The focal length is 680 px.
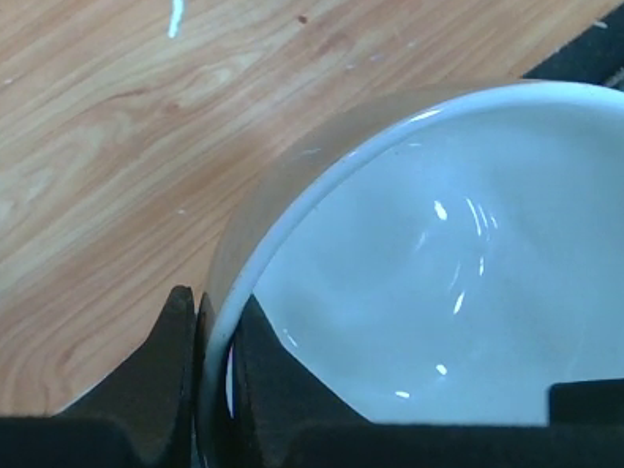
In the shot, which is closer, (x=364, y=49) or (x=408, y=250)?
(x=408, y=250)

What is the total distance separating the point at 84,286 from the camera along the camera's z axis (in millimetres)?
264

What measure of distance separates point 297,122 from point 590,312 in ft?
0.47

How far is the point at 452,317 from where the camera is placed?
0.18 meters

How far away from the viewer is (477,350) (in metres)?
0.18

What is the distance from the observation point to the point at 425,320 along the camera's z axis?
0.605ft

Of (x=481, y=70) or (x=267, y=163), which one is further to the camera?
(x=481, y=70)

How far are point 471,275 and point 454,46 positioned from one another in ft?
0.48

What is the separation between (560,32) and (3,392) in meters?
0.28

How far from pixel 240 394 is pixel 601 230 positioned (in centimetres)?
10.5

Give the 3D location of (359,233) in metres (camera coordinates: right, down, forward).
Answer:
(0.011, 0.000, 0.174)

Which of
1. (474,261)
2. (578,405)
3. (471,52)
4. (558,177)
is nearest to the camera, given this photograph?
(578,405)

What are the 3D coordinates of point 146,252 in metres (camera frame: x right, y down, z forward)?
(-0.067, 0.007, 0.269)

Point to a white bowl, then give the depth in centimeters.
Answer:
(501, 263), 18.0 centimeters

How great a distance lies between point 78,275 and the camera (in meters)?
0.26

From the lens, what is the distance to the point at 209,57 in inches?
10.47

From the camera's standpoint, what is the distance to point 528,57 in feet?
1.01

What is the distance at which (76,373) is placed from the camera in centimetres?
26.8
